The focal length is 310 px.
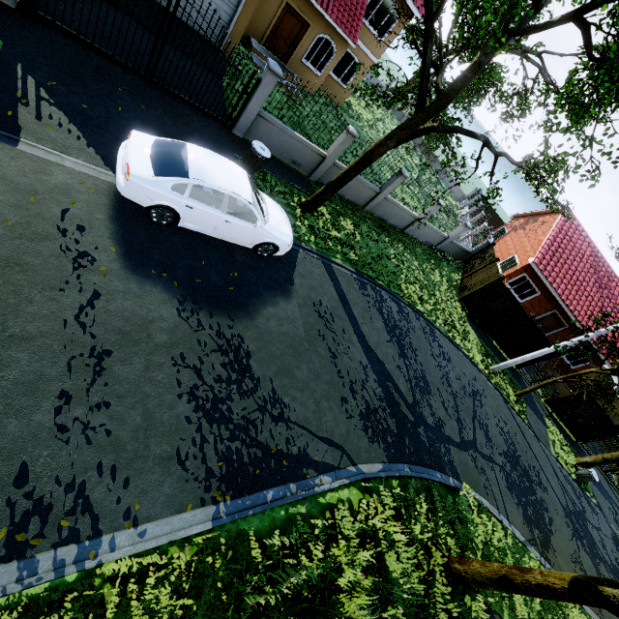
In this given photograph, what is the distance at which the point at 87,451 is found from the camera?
4383mm

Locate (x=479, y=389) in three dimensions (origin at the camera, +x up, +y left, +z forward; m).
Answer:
(-3.77, -8.01, 14.61)

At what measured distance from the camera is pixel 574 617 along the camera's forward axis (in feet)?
34.5

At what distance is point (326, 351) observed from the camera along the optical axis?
28.7 ft

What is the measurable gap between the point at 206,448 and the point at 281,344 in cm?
300

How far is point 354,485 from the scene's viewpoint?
23.7ft

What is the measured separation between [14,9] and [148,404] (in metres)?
9.62

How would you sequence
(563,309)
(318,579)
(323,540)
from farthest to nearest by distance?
1. (563,309)
2. (323,540)
3. (318,579)

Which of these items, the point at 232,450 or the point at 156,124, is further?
the point at 156,124

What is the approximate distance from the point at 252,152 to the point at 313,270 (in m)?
4.04

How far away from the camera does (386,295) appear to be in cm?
1297

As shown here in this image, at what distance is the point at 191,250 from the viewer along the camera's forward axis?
24.0 ft

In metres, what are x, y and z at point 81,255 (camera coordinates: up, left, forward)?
(0.97, 4.13, 5.61)

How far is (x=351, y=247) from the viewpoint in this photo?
13.0 metres

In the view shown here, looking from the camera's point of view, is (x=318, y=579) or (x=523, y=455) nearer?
(x=318, y=579)

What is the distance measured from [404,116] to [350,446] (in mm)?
37845

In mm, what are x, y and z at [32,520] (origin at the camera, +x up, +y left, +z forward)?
(-2565, 3363, 3756)

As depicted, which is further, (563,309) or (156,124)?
(563,309)

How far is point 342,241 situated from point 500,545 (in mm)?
11463

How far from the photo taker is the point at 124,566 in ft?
13.1

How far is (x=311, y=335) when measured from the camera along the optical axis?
8.66 meters

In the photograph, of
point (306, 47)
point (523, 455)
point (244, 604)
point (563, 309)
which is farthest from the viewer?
point (563, 309)

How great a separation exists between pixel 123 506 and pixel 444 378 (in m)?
11.7
